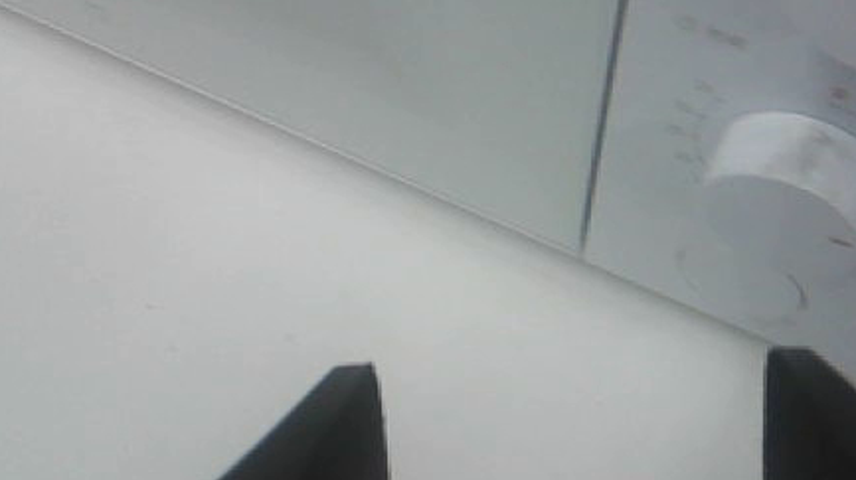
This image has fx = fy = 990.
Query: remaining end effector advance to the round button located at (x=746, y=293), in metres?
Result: Looks like 0.138 m.
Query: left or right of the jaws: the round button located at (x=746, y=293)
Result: Easy: right.
